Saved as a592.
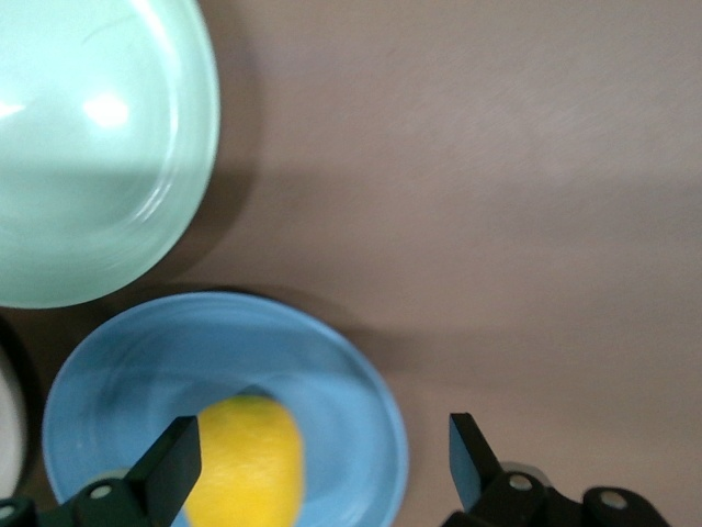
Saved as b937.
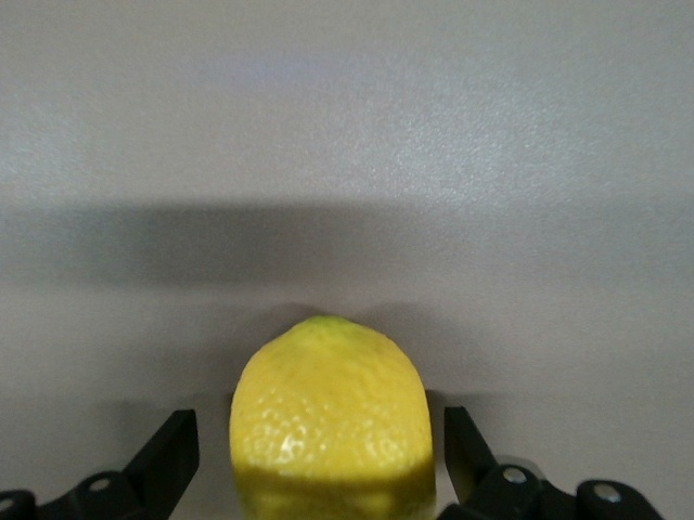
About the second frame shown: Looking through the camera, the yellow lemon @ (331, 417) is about 10.6 cm away.
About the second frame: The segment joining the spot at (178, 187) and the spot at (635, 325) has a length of 16.9 cm.
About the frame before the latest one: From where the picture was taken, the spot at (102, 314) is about 23.8 cm away.
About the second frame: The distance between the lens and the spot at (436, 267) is 14.7 cm.
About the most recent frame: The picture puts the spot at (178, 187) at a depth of 14.3 cm.
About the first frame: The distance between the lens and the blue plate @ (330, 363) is 23.1 cm.
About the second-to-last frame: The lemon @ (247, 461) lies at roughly 20.0 cm from the camera.
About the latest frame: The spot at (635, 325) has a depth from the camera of 14.9 cm.
